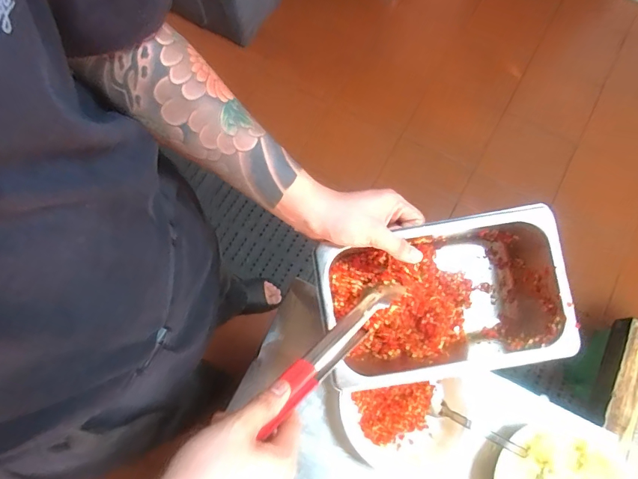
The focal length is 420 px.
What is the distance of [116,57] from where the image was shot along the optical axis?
363 millimetres

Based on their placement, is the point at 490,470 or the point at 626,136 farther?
the point at 626,136

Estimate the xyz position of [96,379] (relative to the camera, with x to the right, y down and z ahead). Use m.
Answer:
(-0.175, 0.110, 0.327)

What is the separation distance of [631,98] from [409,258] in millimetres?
1784

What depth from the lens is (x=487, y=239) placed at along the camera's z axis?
545 mm

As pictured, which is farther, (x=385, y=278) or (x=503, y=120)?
(x=503, y=120)

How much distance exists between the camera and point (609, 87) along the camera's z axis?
1.71 m

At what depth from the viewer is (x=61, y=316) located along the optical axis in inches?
10.73

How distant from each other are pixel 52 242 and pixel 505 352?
436mm

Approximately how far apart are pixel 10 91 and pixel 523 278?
1.707ft

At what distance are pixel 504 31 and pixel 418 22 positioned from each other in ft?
1.26

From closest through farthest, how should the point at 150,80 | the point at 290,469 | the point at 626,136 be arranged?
the point at 290,469, the point at 150,80, the point at 626,136

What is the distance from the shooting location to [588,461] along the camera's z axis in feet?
1.75

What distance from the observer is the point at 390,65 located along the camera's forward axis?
6.594 ft

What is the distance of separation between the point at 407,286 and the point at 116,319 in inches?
11.47

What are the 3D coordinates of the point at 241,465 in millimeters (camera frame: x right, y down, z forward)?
(-54, 156, 287)

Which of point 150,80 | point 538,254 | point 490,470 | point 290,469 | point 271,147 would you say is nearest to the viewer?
point 290,469

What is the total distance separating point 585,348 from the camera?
1348 millimetres

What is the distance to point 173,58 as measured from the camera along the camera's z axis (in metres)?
0.38

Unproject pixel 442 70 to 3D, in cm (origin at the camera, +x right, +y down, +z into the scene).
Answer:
(57.2, -78.0, 191.8)

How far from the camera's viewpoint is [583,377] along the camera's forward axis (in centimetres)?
123.1

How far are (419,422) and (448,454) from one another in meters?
0.06

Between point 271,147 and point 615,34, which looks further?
point 615,34
